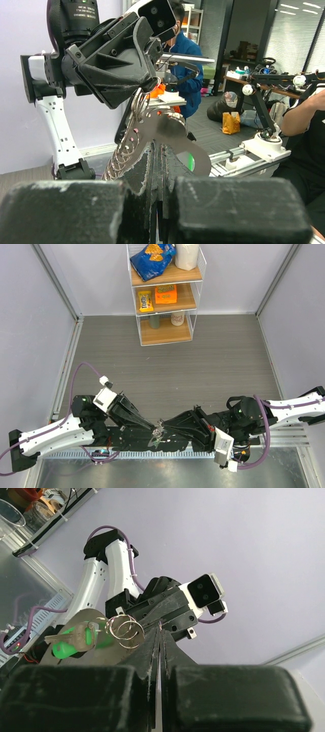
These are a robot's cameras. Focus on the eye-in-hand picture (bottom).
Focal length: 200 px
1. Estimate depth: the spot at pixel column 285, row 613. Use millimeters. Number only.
830
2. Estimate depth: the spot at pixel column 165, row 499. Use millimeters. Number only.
617
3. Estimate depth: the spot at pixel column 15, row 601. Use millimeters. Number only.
546
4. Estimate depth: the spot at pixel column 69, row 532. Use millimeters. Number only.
657
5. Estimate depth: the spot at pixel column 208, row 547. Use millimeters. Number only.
691
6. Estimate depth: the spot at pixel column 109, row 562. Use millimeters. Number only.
479
